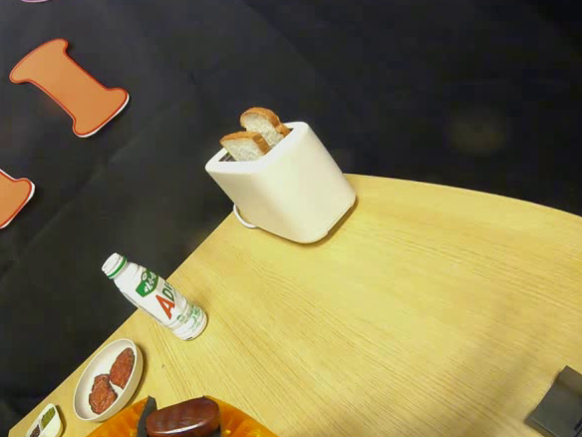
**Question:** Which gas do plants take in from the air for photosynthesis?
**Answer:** Carbon dioxide

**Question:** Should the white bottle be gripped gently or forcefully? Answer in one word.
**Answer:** Gently

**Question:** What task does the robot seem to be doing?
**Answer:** It seems to be handling food items on a table, perhaps to prepare a meal.

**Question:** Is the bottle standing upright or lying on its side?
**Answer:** Standing upright

**Question:** Tell me the distance from the viewpoint to the spot at pixel 248,313. (Unit: centimeters)
**Answer:** about 46.7 centimeters

